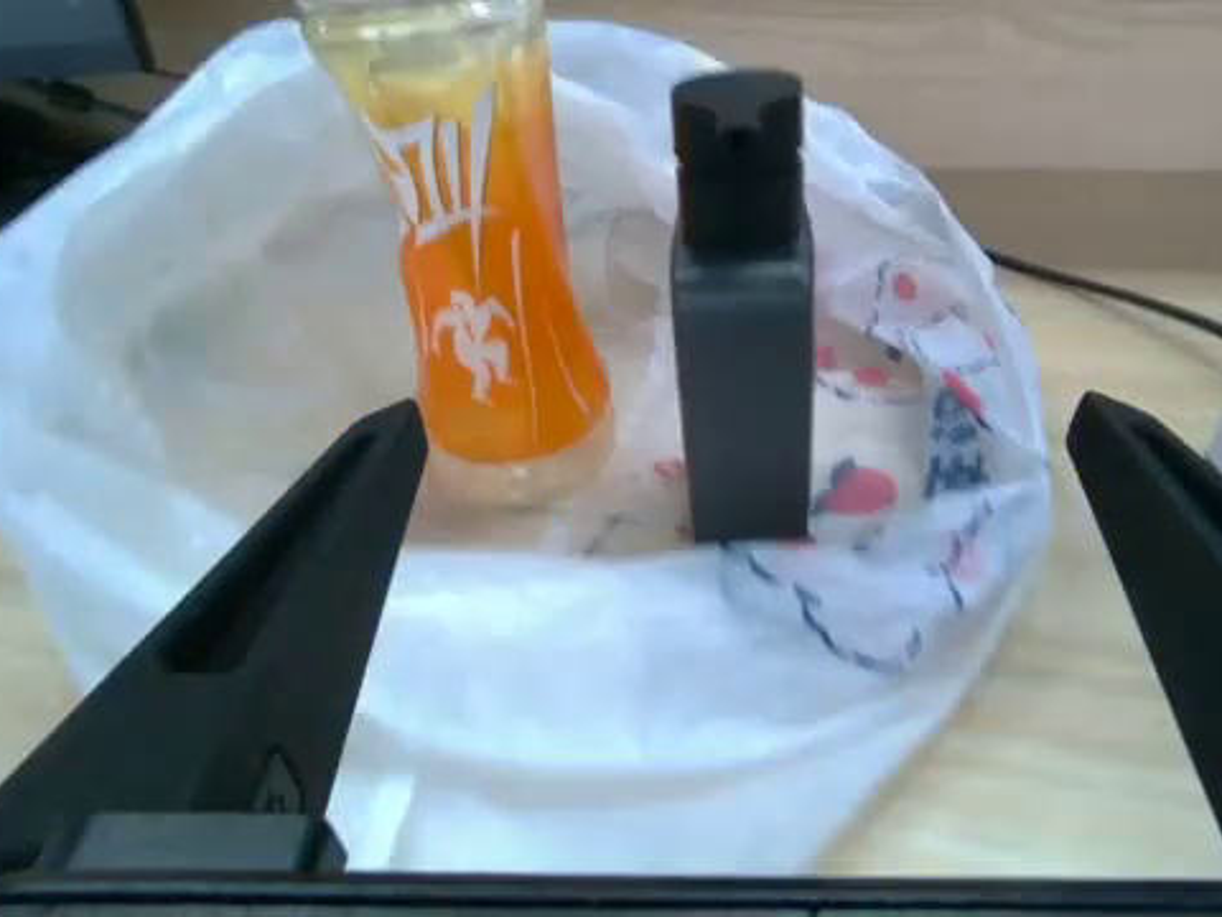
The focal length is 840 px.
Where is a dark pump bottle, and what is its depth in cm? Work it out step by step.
Location: (742, 357)
Opposite edges: (673, 306), (813, 306)
Span in the image = 813 − 673 = 140 px
Actual span ≈ 3.4 cm
Depth = focal length × actual span ÷ span in the image = 840 × 3.4 ÷ 140 = 20.4 cm
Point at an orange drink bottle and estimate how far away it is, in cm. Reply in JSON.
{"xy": [479, 332], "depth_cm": 25.1}
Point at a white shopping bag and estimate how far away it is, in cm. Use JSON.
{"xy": [110, 406], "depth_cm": 19.2}
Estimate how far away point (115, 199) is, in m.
0.193
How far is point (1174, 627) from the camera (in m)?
0.099
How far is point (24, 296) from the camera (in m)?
0.177
